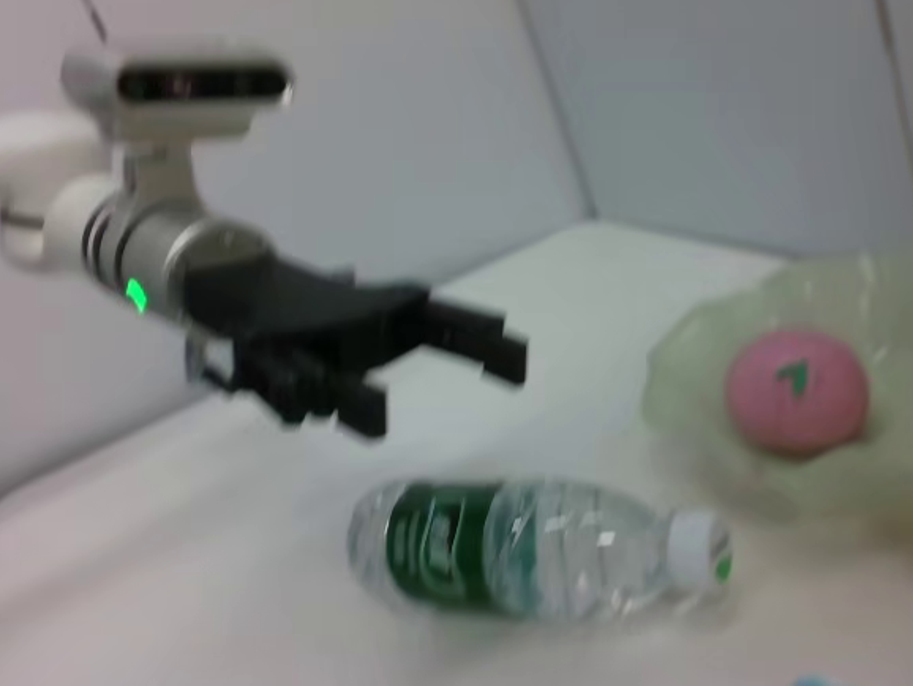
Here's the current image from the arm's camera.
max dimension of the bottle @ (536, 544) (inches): 7.0
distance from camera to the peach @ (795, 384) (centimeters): 45.3
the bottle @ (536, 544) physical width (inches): 2.3
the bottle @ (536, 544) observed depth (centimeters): 40.7
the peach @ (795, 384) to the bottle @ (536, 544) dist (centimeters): 14.7
